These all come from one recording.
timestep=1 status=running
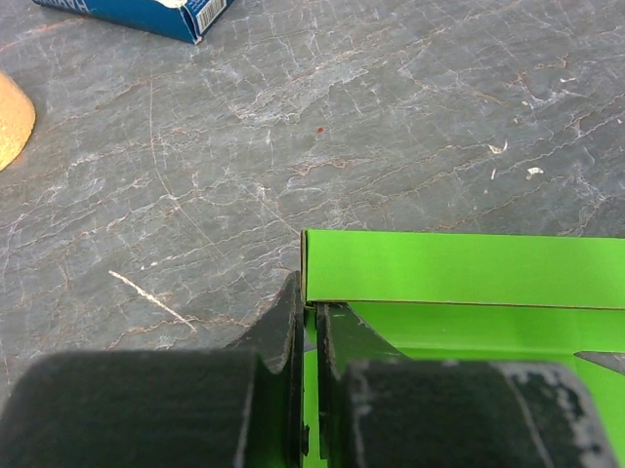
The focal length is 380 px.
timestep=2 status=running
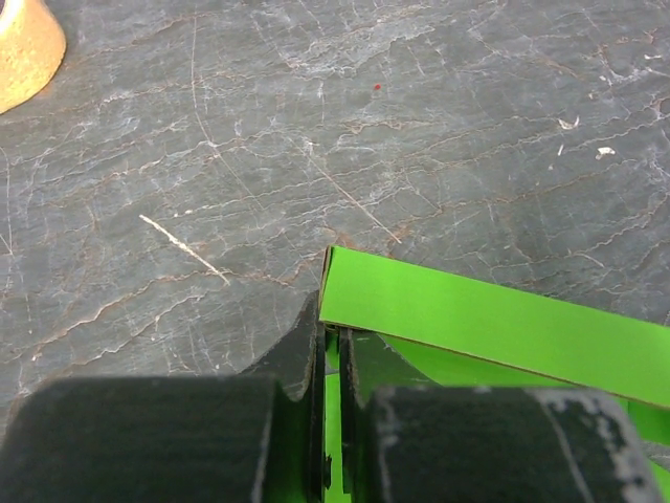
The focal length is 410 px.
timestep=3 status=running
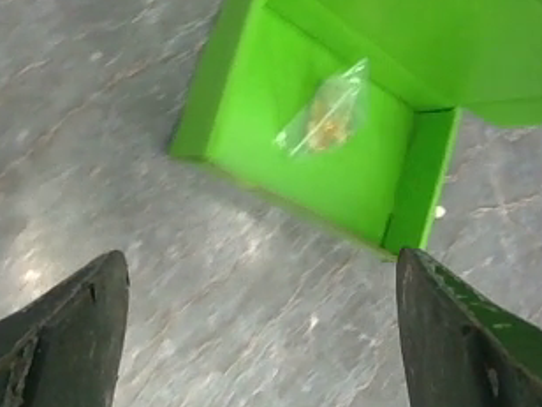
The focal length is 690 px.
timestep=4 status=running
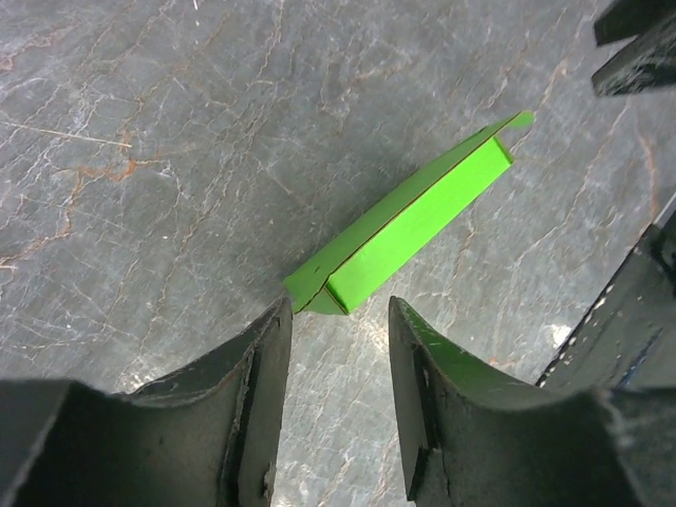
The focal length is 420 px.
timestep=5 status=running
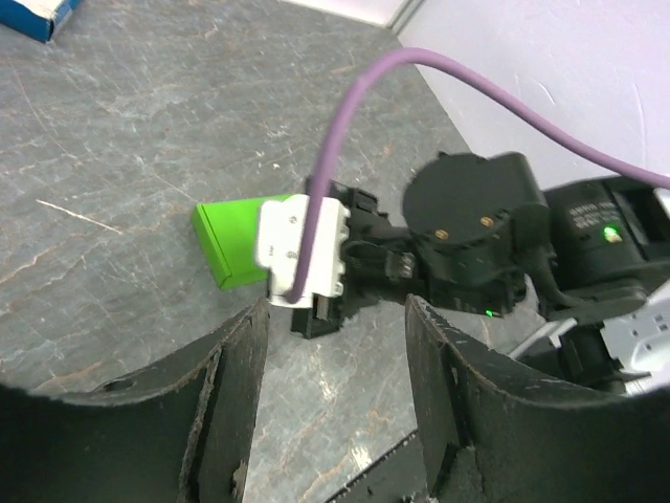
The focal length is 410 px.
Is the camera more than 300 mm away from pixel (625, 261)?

no

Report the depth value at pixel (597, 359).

478 mm

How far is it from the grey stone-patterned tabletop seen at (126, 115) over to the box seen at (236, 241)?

186 mm

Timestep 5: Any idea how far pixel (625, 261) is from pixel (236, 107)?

465 mm

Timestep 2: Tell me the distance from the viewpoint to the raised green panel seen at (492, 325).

109 mm

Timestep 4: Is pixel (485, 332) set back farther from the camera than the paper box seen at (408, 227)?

yes

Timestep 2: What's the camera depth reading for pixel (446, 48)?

254 mm

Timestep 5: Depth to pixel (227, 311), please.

390 mm

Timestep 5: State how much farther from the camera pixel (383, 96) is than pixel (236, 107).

227 mm

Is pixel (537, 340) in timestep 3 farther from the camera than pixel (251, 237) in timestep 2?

no

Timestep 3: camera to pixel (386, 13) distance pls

265 mm

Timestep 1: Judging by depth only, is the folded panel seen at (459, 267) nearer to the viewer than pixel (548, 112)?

yes

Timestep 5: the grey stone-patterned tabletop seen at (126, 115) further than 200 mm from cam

yes

